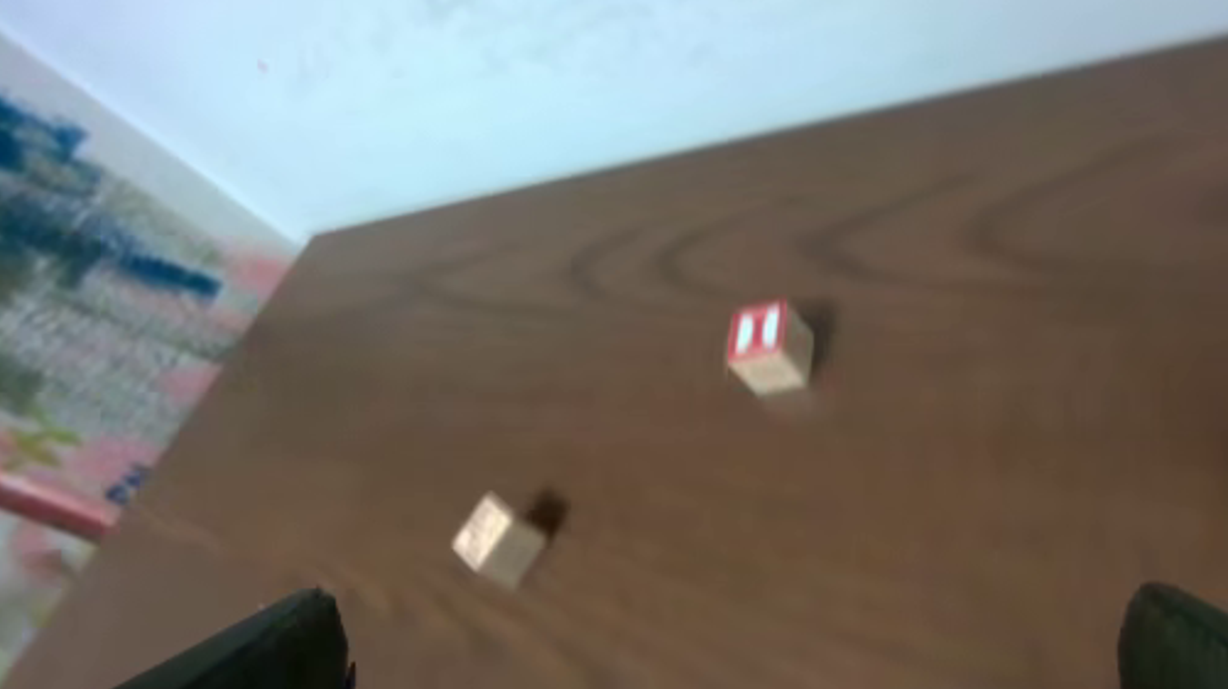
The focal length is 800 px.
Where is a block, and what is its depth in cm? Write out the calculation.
Location: (768, 334)
Endpoints: (769, 302), (769, 393)
Span in pixels = 393 − 302 = 91 px
Actual span ≈ 4.3 cm
Depth = focal length × actual span / span in pixels = 800 × 4.3 / 91 = 37.8 cm
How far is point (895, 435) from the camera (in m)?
0.335
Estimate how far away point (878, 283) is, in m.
0.386
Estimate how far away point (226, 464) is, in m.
0.680
